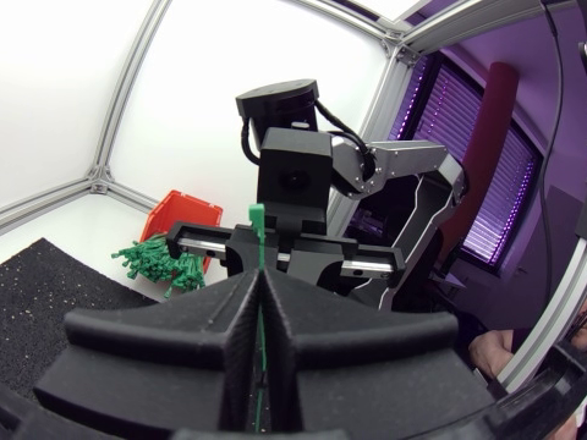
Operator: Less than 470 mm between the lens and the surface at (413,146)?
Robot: yes
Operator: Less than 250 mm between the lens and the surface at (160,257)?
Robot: no
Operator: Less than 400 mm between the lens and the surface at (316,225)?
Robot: yes
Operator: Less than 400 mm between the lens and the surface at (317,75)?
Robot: no
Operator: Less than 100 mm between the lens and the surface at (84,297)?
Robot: no
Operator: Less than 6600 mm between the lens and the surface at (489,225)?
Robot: yes
